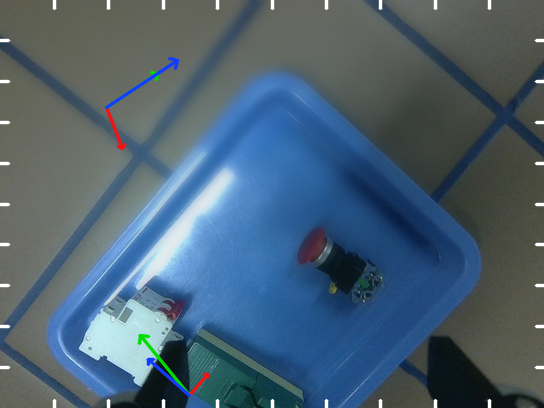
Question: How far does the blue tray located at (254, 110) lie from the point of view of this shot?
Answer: It's roughly 0.343 m from the lens.

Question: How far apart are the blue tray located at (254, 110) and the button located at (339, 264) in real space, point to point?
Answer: That's roughly 0.154 m.

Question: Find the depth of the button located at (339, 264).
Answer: Somewhere near 0.346 m.

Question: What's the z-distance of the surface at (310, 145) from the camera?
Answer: It's 0.365 m away.

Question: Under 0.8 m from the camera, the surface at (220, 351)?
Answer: Yes.

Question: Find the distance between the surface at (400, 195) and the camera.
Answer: Close to 0.347 m.

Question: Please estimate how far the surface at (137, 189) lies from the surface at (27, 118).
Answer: Best guess: 0.118 m.

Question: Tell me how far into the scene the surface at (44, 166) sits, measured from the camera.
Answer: Close to 0.366 m.

